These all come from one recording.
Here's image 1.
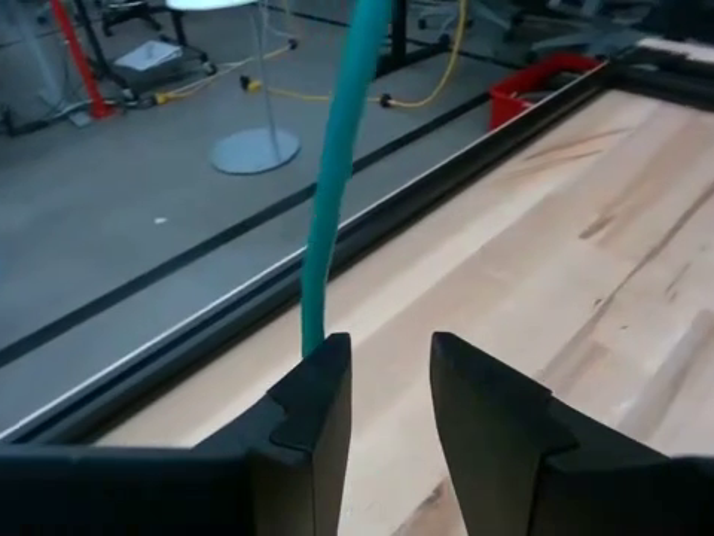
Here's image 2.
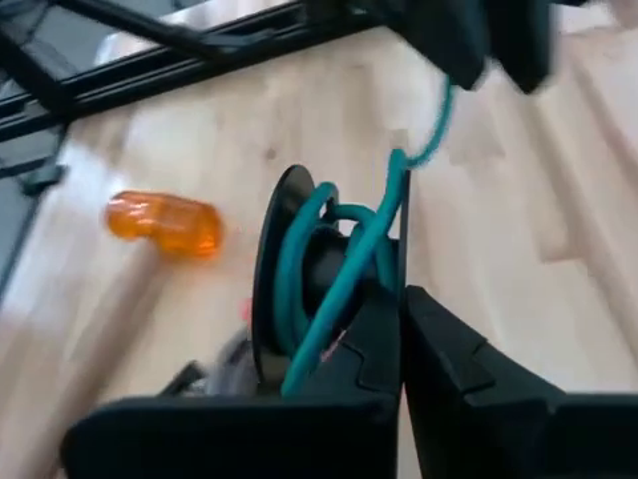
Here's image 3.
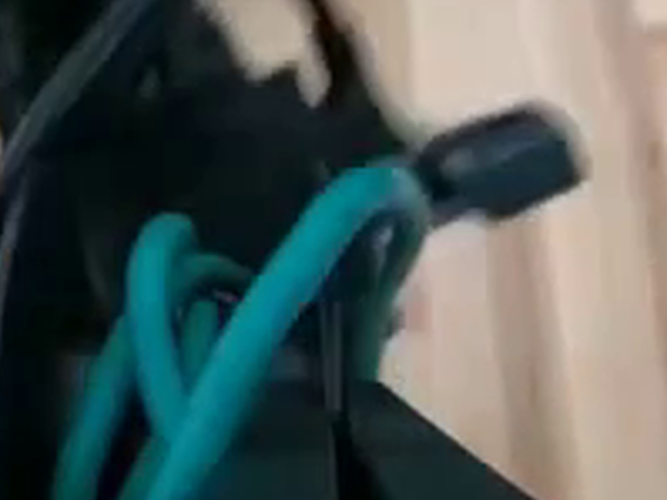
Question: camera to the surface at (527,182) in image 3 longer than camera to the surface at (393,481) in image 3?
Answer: Yes

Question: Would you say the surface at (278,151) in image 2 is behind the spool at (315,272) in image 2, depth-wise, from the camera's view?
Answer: Yes

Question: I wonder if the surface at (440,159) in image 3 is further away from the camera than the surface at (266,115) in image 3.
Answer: Yes

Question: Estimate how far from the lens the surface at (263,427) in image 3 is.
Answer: 9.2 centimeters

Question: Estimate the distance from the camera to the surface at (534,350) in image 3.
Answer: 37.6 centimeters

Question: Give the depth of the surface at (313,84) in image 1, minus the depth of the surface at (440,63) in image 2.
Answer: 262.1 centimeters

